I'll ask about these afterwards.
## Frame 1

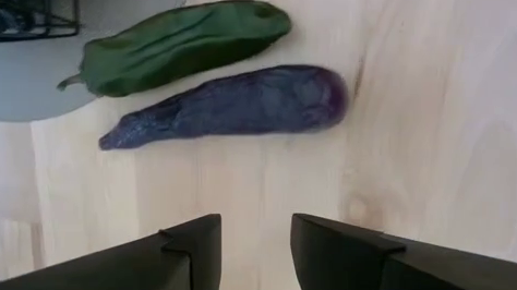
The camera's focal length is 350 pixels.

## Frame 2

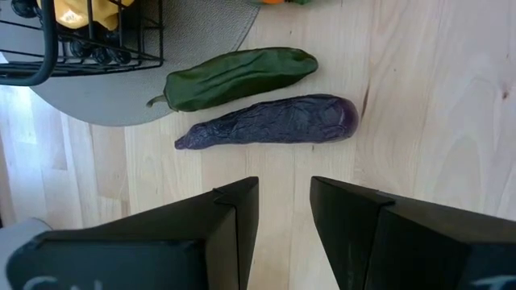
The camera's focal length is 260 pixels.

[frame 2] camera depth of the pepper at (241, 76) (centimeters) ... 18.9
